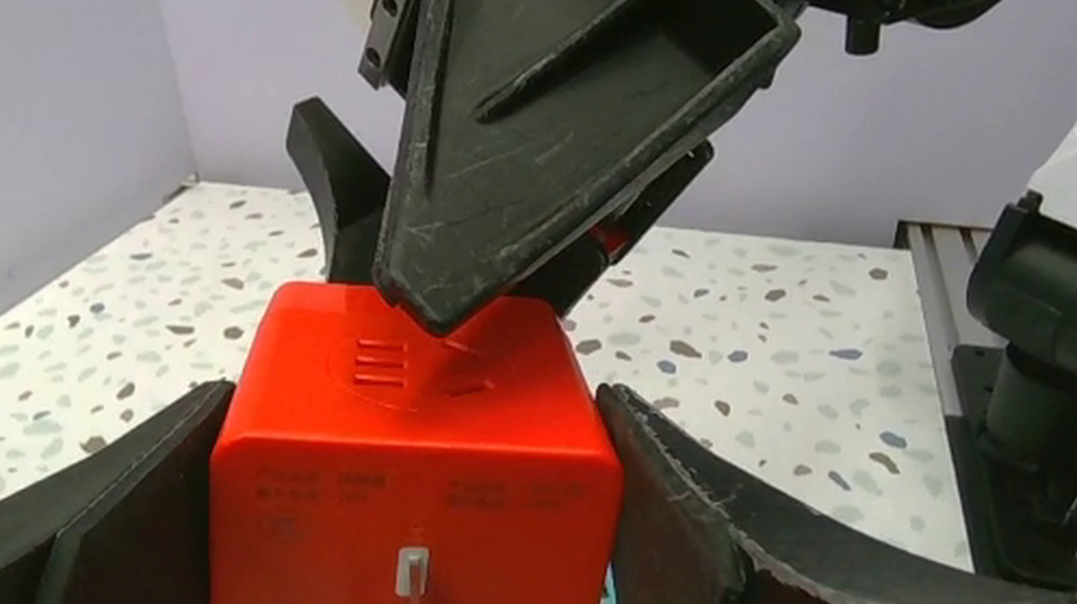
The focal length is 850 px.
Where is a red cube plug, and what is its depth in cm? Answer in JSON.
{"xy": [408, 475], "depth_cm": 11.8}
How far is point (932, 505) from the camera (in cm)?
45.3
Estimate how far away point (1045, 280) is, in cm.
39.9
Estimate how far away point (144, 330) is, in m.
0.663
